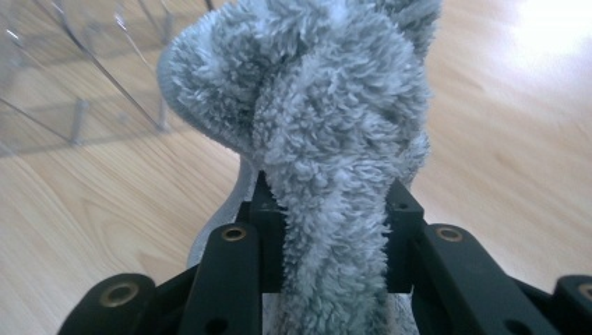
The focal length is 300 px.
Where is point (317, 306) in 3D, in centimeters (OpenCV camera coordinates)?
(0.5, 3.4, 7.4)

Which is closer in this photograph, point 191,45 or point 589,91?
point 191,45

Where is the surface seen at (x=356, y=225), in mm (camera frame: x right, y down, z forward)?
(15, 14, 73)

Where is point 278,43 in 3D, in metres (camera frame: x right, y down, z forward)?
(-0.004, -0.030, 0.074)

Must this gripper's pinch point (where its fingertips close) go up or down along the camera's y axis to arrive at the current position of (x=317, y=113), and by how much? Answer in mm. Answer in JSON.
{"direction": "up", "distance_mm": 19}

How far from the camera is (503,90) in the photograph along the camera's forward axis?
264 mm

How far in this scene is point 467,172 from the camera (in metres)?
0.238

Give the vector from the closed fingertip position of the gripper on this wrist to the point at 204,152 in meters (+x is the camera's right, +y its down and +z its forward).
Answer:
(-0.086, -0.019, 0.145)

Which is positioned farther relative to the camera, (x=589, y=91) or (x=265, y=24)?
(x=589, y=91)

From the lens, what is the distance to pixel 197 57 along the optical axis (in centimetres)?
8.0

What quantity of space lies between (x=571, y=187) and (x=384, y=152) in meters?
0.244

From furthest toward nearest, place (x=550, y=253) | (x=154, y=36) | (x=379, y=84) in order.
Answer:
(x=154, y=36) > (x=550, y=253) > (x=379, y=84)

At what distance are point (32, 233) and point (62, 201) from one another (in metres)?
0.031

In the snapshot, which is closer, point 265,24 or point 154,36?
point 265,24

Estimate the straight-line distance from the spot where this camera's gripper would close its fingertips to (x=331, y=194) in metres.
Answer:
0.039

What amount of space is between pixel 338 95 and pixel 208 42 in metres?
0.037

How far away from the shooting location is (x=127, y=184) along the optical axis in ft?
0.820

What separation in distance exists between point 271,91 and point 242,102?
11mm

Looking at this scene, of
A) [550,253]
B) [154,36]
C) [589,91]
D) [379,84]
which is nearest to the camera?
[379,84]

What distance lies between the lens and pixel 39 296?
22.1cm

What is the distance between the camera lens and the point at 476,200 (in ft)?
0.752

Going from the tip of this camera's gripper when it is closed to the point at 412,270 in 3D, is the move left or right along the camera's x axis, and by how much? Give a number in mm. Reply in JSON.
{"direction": "right", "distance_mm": 21}

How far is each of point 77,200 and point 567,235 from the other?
37.6 cm

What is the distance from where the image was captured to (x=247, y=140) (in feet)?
0.296

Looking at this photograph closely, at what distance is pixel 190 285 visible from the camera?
0.067 metres

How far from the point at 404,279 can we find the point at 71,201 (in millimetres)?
271

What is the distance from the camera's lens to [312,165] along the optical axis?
0.074 m
